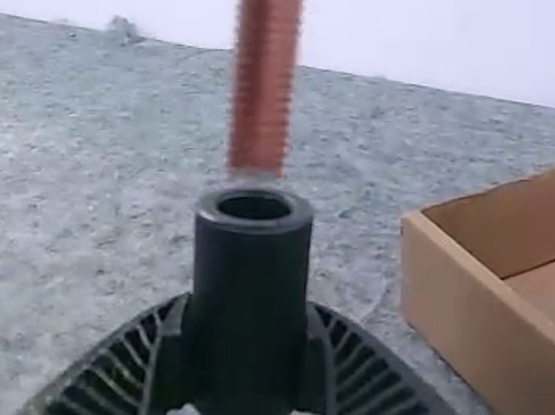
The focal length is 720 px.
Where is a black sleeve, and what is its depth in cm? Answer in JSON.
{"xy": [248, 301], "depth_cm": 11.4}
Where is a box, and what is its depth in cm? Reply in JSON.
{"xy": [516, 328], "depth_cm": 19.4}
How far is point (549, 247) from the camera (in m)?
0.275
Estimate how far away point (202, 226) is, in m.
0.117
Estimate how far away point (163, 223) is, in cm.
30.9
